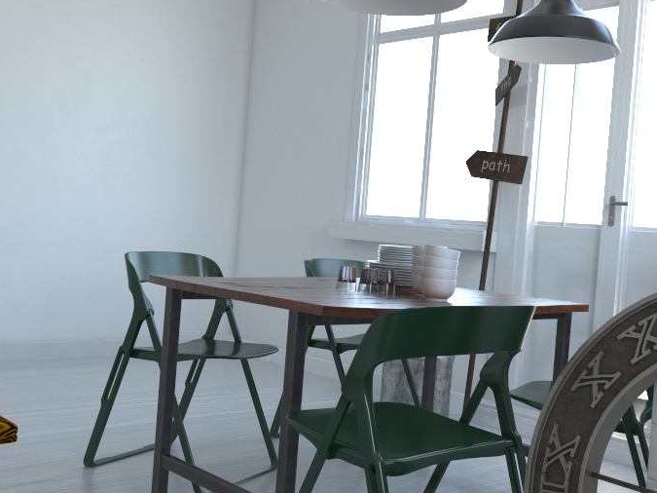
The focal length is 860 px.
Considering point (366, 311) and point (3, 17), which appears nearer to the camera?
point (366, 311)

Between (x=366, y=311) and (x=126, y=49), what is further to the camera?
(x=126, y=49)

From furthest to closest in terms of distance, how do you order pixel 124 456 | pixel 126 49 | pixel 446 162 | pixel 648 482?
1. pixel 126 49
2. pixel 446 162
3. pixel 124 456
4. pixel 648 482

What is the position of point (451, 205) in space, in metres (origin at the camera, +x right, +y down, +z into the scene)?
(0.85, -0.29, 5.99)

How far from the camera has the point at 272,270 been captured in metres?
7.37

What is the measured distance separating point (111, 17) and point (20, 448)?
3854mm

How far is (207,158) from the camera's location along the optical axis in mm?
7510

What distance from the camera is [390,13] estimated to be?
384 cm

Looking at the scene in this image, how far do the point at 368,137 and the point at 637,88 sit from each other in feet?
7.34

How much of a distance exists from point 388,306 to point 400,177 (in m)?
3.54

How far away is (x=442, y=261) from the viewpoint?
3.29 metres

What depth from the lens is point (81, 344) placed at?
6.82 metres

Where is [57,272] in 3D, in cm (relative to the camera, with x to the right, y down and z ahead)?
(-209, 20, 668)

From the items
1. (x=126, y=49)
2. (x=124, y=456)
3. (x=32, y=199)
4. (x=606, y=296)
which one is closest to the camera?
(x=124, y=456)

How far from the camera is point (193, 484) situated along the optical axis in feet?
11.9

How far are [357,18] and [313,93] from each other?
28.2 inches

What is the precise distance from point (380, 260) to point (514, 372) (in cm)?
209

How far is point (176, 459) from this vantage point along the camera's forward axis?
3.33 m

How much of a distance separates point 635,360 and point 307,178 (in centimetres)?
500

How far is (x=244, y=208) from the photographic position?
770 centimetres

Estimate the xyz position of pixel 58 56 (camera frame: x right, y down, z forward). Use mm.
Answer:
(-2047, -1438, 6567)

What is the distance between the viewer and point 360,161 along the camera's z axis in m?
6.63
